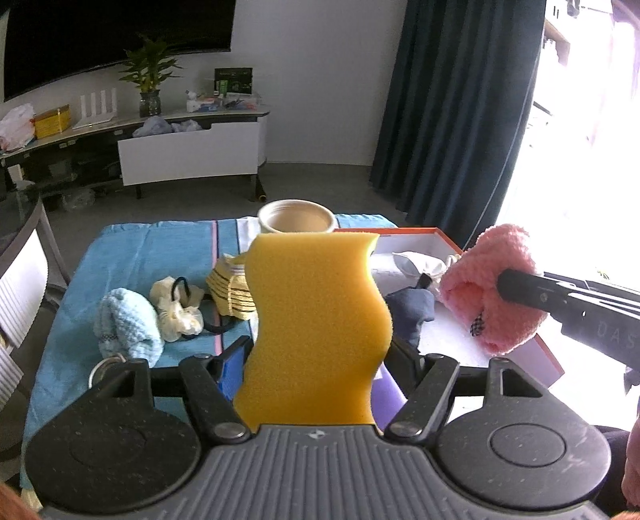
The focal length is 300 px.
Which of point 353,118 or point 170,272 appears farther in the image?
point 353,118

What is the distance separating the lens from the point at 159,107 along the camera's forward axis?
1.01 m

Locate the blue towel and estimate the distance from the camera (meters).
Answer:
(129, 327), 0.230 meters

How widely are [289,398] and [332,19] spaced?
1.64 m

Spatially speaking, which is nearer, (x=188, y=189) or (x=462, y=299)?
(x=462, y=299)

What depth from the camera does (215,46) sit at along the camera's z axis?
40.01 inches

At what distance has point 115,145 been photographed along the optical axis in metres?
0.95

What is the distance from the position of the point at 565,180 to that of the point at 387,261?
63.44 inches

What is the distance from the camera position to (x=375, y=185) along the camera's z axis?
1578 mm

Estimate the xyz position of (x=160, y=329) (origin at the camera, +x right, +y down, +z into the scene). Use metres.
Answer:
(-0.155, 0.055, 0.258)

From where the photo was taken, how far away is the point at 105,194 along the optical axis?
1.21 m

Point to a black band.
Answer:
[175, 308]

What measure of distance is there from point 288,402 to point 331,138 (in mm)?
1669

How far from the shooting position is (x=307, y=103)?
54.68 inches

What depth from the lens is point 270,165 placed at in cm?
161.1

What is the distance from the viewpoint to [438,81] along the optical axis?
0.98m

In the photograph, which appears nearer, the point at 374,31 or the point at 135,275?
the point at 135,275

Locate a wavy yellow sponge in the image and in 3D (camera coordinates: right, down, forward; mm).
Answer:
(315,320), at (-1, 20, 127)

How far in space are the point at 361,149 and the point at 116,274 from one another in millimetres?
1595

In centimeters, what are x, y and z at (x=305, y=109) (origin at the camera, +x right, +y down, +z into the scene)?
(-7.4, -86.6, 140.9)
